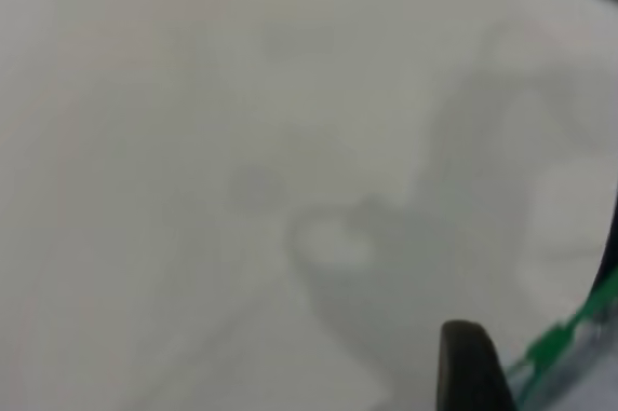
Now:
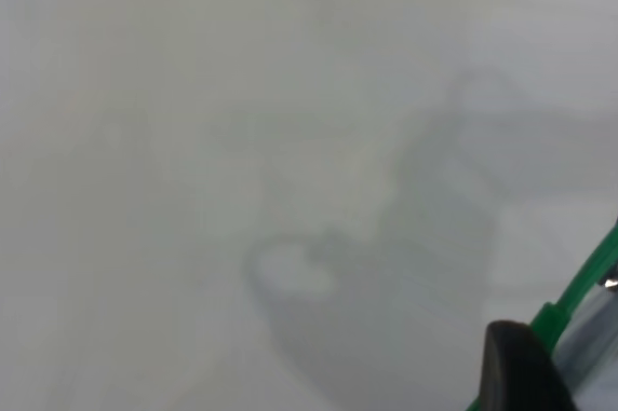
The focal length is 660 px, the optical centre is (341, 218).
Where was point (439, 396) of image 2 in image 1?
[454, 294]
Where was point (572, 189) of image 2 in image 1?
[598, 102]
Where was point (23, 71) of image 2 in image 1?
out of view
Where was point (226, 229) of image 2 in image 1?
[261, 138]
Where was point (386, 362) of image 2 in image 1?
[406, 263]
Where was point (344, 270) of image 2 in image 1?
[370, 178]
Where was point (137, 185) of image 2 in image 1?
[180, 95]
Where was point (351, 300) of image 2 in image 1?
[376, 206]
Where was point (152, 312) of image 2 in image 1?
[195, 213]
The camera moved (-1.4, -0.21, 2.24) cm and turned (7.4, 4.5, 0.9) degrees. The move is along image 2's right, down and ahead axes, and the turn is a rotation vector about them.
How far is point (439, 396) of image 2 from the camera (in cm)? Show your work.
In image 1: (454, 294)
Lens distortion: small
Corrected for the turn = (454, 294) rotated by (-7.4, -4.5, -0.9) degrees = (405, 380)
Disparity in x = 405 - 439 = -34 px
Pixels from centre = 405 - 341 = 64 px
Depth = (focal length * move right - pixels from centre * move ahead) / disparity = (660 * (-1.4) - 64 * 2.24) / (-34) = (-924 - 143.36) / (-34) = -1067.36 / (-34) = 31.4 cm
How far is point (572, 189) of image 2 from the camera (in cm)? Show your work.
In image 1: (598, 102)
Lens distortion: small
Corrected for the turn = (598, 102) rotated by (-7.4, -4.5, -0.9) degrees = (536, 187)
Disparity in x = 536 - 572 = -36 px
Pixels from centre = 536 - 341 = 195 px
Depth = (focal length * move right - pixels from centre * move ahead) / disparity = (660 * (-1.4) - 195 * 2.24) / (-36) = (-924 - 436.8) / (-36) = -1360.8 / (-36) = 37.8 cm
